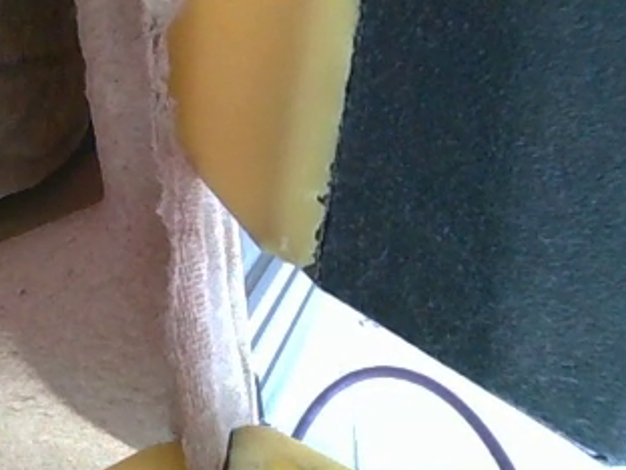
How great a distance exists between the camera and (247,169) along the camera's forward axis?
7.6cm

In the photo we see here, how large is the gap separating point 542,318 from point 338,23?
3.1 cm

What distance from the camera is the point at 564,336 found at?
72 mm

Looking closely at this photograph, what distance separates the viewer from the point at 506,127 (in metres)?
0.068

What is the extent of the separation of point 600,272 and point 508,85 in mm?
18

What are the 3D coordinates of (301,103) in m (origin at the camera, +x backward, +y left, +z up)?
(-0.071, 0.001, 0.012)

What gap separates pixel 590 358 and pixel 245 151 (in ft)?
0.118

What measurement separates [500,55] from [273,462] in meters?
0.047

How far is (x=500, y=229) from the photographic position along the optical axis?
70 mm

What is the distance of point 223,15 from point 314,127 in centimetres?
1.6

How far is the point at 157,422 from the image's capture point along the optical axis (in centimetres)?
9.7

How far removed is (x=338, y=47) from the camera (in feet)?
0.227

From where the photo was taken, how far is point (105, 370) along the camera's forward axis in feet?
0.321

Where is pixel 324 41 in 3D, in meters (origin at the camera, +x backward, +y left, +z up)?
(-0.069, -0.001, 0.017)

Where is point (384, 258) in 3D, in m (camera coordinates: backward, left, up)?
(-0.073, -0.006, -0.002)

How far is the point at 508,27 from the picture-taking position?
6.6 cm

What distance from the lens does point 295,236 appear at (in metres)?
0.074
